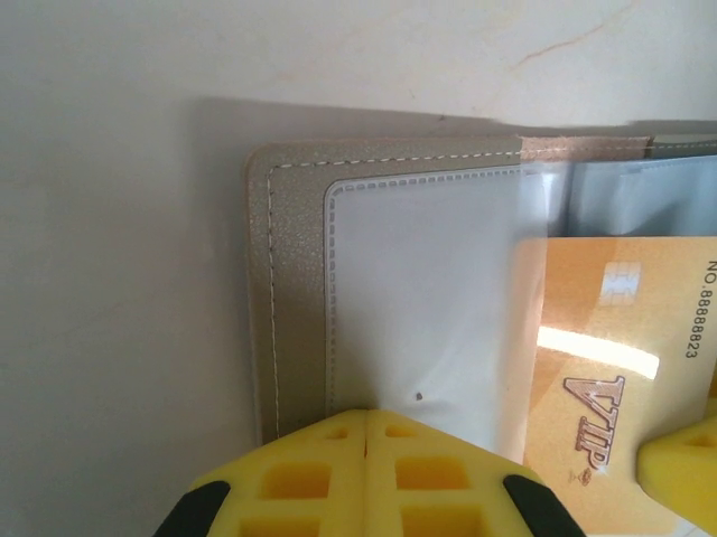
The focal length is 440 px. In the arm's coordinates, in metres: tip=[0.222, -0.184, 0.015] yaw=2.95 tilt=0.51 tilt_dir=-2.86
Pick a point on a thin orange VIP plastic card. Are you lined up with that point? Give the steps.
Thin orange VIP plastic card: pixel (622, 358)
Where the gripper would land: (364, 428)
Error right in the picture: about 0.073 m
Error up in the picture: about 0.004 m
Picture right, in the arm's axes = (cos(yaw), sin(yaw)) = (cos(2.95), sin(2.95)) = (-0.982, 0.190)
Picture up, in the arm's axes = (-sin(yaw), cos(yaw)) = (-0.190, -0.982)
Move = error right * picture right + error up * picture up = 0.073 * (-0.982, 0.190) + 0.004 * (-0.190, -0.982) = (-0.072, 0.010) m
New position = tip + move = (0.222, -0.184) + (-0.072, 0.010) = (0.150, -0.174) m
Length of the move = sqrt((-0.072)^2 + 0.010^2) = 0.073 m
Lined up (within 0.02 m)? 0.073 >= 0.02, so no
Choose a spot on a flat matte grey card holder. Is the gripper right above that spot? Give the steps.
Flat matte grey card holder: pixel (294, 281)
Where the gripper would land: (364, 428)
Error right in the picture: about -0.015 m
Error up in the picture: about 0.035 m
Picture right, in the arm's axes = (cos(yaw), sin(yaw)) = (cos(2.95), sin(2.95)) = (-0.982, 0.190)
Picture up, in the arm's axes = (-sin(yaw), cos(yaw)) = (-0.190, -0.982)
Move = error right * picture right + error up * picture up = -0.015 * (-0.982, 0.190) + 0.035 * (-0.190, -0.982) = (0.008, -0.037) m
New position = tip + move = (0.222, -0.184) + (0.008, -0.037) = (0.230, -0.221) m
Length of the move = sqrt(0.008^2 + (-0.037)^2) = 0.038 m
Lined up (within 0.02 m)? 0.038 >= 0.02, so no
